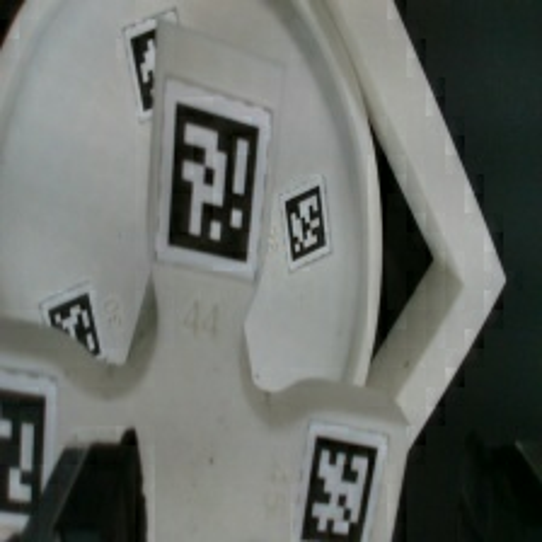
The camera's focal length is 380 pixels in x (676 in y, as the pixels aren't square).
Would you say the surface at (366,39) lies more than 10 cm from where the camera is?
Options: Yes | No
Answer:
Yes
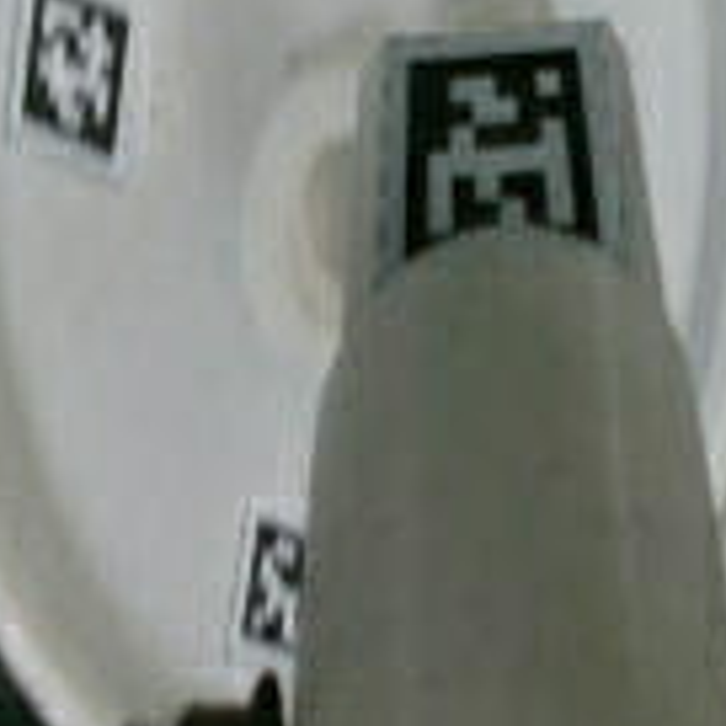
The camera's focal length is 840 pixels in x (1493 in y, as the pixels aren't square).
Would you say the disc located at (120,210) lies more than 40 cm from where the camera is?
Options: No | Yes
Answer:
No
